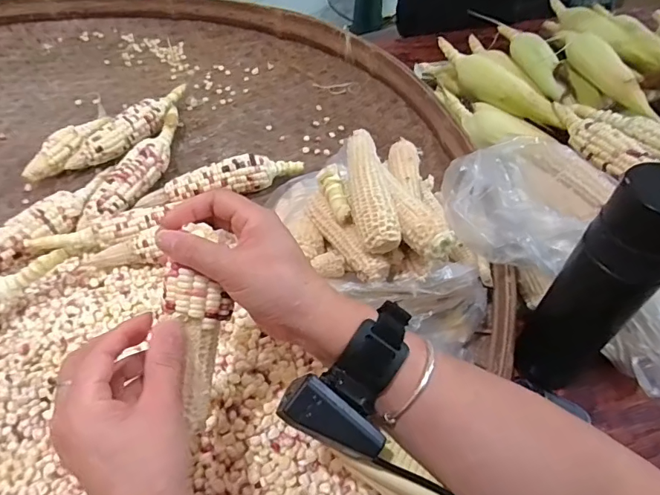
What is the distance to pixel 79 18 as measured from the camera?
935 millimetres

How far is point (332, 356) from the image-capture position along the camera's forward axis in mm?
302

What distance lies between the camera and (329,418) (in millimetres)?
291

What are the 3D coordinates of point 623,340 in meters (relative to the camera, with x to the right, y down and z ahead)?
(0.268, 0.085, 0.412)

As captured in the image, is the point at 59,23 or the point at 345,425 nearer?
the point at 345,425

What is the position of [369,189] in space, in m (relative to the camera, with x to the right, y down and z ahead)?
(0.036, -0.053, 0.411)

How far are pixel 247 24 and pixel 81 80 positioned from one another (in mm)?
336

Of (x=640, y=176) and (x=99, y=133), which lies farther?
(x=99, y=133)

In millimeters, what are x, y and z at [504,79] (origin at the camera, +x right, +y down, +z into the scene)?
(270, -260, 697)

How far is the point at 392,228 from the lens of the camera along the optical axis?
388mm

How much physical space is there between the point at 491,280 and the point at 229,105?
537mm

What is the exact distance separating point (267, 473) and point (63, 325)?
0.275m

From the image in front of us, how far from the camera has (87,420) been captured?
252 mm

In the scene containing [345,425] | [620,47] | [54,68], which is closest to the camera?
[345,425]

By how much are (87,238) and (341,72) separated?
51.4 cm

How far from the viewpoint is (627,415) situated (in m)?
0.445

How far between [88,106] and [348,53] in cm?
45.8

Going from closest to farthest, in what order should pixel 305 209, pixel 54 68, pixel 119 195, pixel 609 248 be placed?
pixel 609 248 < pixel 305 209 < pixel 119 195 < pixel 54 68

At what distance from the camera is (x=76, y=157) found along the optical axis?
0.646m

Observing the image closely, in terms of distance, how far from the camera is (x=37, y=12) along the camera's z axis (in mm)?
916

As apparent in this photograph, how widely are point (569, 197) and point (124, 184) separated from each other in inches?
21.78

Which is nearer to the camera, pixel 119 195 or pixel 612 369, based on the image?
pixel 612 369

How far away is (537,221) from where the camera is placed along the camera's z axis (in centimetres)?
42.9
